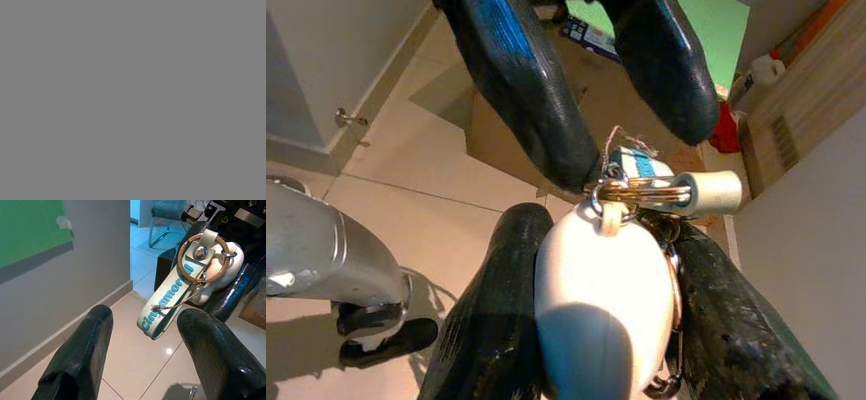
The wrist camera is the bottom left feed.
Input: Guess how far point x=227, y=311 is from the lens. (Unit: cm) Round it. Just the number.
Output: 11
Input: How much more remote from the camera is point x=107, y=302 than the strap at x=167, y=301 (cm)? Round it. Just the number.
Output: 96
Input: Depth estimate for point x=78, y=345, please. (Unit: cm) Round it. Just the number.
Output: 6
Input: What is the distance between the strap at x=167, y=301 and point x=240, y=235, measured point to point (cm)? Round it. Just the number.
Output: 8
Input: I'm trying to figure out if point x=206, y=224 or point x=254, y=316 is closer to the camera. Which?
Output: point x=206, y=224
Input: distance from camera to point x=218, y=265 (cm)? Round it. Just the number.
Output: 10
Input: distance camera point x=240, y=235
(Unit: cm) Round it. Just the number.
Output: 12
